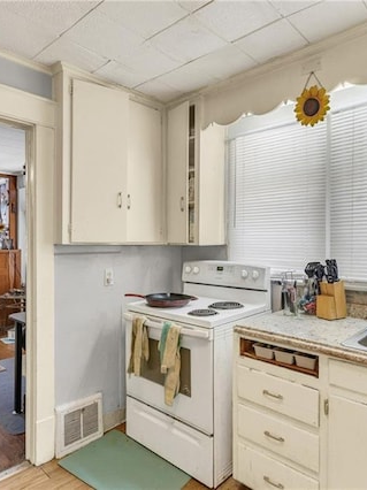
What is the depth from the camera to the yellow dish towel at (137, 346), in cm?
220.7
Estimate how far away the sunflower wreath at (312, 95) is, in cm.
190.3
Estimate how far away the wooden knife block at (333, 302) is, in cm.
202.1
